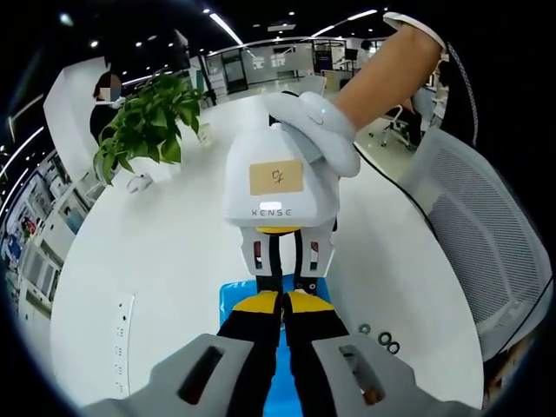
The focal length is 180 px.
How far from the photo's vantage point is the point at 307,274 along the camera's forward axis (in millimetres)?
157

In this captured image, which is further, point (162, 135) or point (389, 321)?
point (162, 135)

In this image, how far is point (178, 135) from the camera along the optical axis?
42.9cm

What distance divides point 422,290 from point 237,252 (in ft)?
0.986

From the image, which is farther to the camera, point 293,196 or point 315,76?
point 315,76

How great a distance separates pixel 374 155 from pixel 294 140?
80.65 inches

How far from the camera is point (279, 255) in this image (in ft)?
0.568

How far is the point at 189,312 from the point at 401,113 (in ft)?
7.936

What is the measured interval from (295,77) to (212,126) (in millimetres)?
5697

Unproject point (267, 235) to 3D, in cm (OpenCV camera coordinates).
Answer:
(-1.3, 2.3, 15.8)

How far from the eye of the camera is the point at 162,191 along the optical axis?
1.542ft

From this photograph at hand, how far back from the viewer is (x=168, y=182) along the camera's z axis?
504mm

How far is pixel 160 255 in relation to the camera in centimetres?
30.2

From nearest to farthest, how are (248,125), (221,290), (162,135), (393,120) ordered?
1. (221,290)
2. (162,135)
3. (248,125)
4. (393,120)

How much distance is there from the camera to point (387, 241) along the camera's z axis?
26.2 centimetres

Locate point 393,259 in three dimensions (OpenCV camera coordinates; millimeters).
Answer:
(173, 77, 238)

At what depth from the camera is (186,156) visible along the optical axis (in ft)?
2.030
